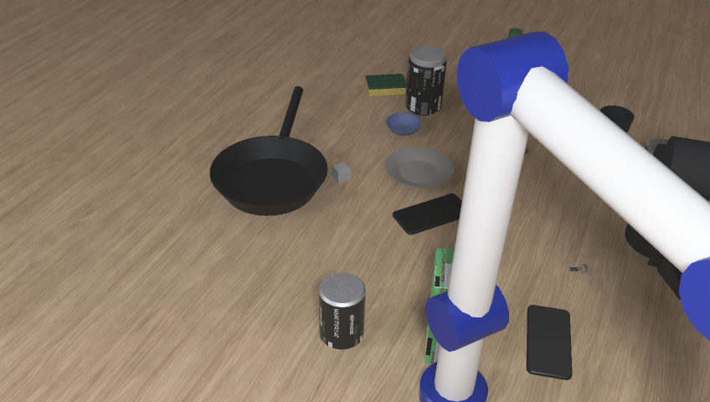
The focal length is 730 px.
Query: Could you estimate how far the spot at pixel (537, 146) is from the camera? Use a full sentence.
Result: The z-distance from the camera to the spot at pixel (537, 146) is 1.65 m.
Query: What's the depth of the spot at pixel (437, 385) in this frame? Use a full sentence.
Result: The distance between the lens and the spot at pixel (437, 385) is 1.08 m.
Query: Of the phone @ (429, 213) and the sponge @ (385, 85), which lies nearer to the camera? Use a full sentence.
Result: Between the phone @ (429, 213) and the sponge @ (385, 85), the one closer to the camera is the phone.
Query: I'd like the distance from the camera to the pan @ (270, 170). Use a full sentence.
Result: The depth of the pan @ (270, 170) is 1.55 m.
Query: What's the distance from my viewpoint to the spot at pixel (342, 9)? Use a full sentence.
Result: In camera coordinates, the spot at pixel (342, 9) has a depth of 2.19 m.
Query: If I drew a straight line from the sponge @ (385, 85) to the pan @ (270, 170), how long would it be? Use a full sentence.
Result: Going straight from the sponge @ (385, 85) to the pan @ (270, 170) covers 0.42 m.
